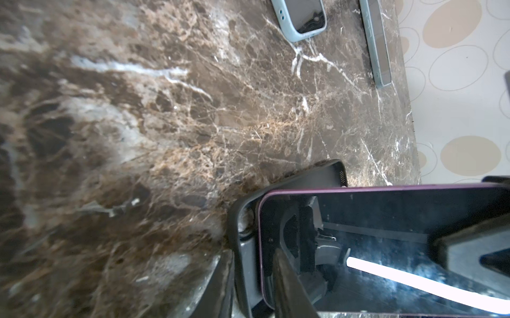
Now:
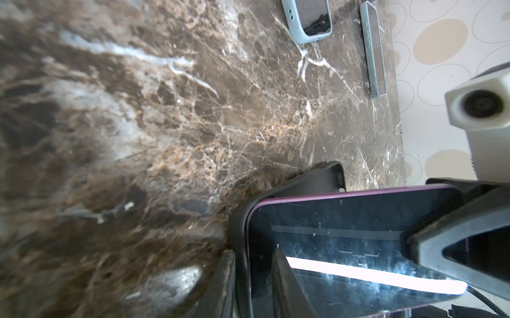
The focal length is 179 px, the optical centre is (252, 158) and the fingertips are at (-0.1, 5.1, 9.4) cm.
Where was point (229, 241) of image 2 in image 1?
[228, 233]
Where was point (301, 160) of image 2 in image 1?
[299, 155]
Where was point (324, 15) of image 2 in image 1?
[318, 11]
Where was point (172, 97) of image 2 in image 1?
[169, 105]
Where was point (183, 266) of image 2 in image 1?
[186, 255]
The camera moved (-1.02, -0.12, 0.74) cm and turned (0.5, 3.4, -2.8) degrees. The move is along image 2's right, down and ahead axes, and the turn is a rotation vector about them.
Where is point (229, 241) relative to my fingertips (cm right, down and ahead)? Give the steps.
Same point in image 1: (228, 233)
Lens distortion: small
With the camera's turn undone = (228, 233) rotated by (-0.5, -3.4, 2.8) degrees = (213, 234)
Parallax in x = 213 - 229 = -16 px
Pixels from centre = 213 - 252 = -39 px
Depth = (focal length * move right - pixels from centre * move ahead) / parallax = (179 * (-1.02) - (-39) * 0.74) / (-16) = (-182.58 - (-28.86)) / (-16) = -153.72 / (-16) = 9.6 cm
Right of the camera ~ -1.2 cm
Down from the camera ~ 4.2 cm
Offset = (right, down, depth) - fingertips = (-1.2, 4.2, 9.6) - (-0.1, 5.1, 9.4) = (-1.1, -0.9, 0.2) cm
Between the fingers? maybe
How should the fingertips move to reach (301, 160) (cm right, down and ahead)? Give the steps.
Same point in image 1: (299, 155)
Lens distortion: small
With the camera's turn undone = (299, 155) rotated by (-0.5, -3.4, 2.8) degrees = (288, 159)
Parallax in x = 288 - 301 = -13 px
Pixels from centre = 288 - 252 = 36 px
Depth = (focal length * move right - pixels from centre * move ahead) / parallax = (179 * (-1.02) - 36 * 0.74) / (-13) = (-182.58 - 26.64) / (-13) = -209.22 / (-13) = 16.1 cm
Right of the camera = (x - centre x) * depth / focal length = (301 - 252) * 16.1 / 179 = 4.4 cm
Down from the camera = (y - centre y) * depth / focal length = (160 - 158) * 16.1 / 179 = 0.2 cm
Offset = (right, down, depth) - fingertips = (4.4, 0.2, 16.1) - (-0.1, 5.1, 9.4) = (4.5, -4.9, 6.7) cm
Between the fingers? no
